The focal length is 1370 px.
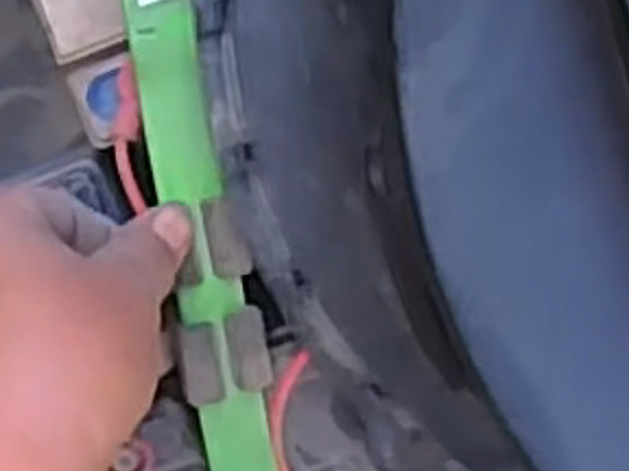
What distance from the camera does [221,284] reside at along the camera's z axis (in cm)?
41.1

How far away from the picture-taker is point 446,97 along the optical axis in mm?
223

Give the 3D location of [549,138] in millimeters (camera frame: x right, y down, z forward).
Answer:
(38, -16, 225)

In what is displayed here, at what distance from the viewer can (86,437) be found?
0.303 m

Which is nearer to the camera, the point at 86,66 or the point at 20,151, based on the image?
the point at 86,66

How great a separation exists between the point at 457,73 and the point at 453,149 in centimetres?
1.3

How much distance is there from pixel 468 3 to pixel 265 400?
22.3cm

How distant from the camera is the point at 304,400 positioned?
0.426 meters

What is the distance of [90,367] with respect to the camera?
1.030 feet

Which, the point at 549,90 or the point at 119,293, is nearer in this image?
the point at 549,90

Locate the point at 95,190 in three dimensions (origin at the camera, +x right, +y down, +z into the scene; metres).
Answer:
(-0.069, -0.014, 0.423)

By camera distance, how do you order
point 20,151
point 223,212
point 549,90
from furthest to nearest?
1. point 20,151
2. point 223,212
3. point 549,90

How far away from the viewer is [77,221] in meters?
0.391

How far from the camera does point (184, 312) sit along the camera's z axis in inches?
16.02

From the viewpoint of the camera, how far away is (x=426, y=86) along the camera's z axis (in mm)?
222

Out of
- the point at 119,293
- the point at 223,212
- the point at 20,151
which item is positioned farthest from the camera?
the point at 20,151

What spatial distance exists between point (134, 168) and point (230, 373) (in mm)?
69

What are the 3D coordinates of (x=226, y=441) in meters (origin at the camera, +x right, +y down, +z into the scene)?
(-0.027, 0.063, 0.415)

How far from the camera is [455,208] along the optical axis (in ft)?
0.749

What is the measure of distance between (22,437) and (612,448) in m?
0.130

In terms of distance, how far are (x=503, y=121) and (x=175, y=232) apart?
186mm
